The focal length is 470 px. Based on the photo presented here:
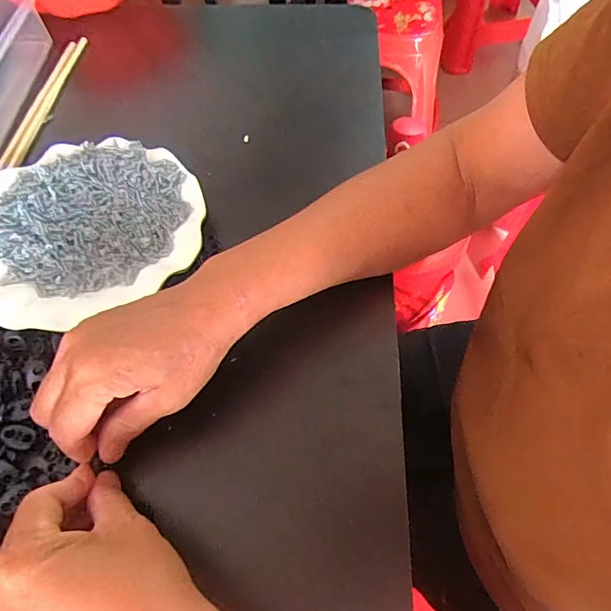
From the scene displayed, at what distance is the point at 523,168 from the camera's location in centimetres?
30.1

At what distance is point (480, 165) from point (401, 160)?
0.056 metres

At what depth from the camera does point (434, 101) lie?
128.6cm

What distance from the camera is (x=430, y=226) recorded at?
0.333 meters

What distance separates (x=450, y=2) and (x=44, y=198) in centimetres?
174.3

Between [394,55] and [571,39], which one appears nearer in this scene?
[571,39]

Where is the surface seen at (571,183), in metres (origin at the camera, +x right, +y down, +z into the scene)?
(0.160, -0.073, 0.268)

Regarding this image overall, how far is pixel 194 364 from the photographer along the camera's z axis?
0.922 feet

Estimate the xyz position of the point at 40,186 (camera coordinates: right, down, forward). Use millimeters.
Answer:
(-209, -94, 408)

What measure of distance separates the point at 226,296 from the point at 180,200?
0.151 metres

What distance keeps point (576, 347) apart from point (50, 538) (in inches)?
11.34

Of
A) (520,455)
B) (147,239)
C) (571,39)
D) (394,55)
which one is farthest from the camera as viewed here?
(394,55)

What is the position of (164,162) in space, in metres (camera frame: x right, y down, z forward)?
(-0.116, -0.120, 0.419)

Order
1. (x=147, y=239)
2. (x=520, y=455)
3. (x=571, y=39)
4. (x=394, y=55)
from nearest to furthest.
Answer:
(x=571, y=39), (x=520, y=455), (x=147, y=239), (x=394, y=55)

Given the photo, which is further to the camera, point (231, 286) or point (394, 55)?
point (394, 55)

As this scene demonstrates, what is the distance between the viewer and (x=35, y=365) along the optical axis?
1.107 ft

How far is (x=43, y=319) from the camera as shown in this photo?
36.6 centimetres

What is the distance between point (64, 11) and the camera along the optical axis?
0.597m

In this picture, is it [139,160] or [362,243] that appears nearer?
[362,243]

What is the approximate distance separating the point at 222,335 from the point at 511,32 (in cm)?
182.5

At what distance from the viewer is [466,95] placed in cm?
167.2

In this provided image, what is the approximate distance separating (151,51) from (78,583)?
25.88 inches

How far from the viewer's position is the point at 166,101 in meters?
0.747
